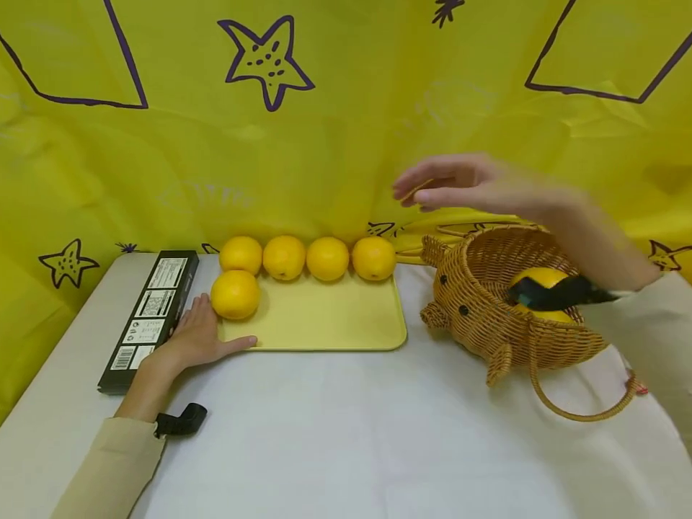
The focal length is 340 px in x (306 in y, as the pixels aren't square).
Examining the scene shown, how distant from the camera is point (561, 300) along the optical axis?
1.095 ft

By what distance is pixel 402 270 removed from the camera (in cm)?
64.6

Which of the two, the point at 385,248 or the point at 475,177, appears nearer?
the point at 475,177

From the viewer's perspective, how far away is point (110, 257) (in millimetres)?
637

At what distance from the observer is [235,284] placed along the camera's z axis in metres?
0.52

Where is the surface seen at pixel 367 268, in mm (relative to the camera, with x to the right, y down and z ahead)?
(37, 17, 588)

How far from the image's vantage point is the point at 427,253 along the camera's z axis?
0.59 m

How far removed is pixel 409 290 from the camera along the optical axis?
606mm

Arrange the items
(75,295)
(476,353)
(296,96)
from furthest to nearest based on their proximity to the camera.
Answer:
(75,295) > (476,353) > (296,96)

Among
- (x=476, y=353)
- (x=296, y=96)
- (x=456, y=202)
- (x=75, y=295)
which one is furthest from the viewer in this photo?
(x=75, y=295)

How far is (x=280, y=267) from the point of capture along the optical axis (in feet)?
1.90

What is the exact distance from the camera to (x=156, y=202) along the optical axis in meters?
0.54

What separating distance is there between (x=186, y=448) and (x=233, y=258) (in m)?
0.31

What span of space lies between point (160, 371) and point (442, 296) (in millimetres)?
387

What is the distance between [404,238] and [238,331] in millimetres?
354

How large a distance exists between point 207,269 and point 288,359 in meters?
0.26

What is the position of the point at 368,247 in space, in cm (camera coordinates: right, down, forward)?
(3.9, -2.3, 59.9)

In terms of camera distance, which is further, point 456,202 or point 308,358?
point 308,358

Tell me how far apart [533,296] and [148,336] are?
491 millimetres

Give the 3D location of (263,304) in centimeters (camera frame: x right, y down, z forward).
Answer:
(-14.2, 8.5, 57.5)

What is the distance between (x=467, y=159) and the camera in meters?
0.32

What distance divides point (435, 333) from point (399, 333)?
0.06 meters
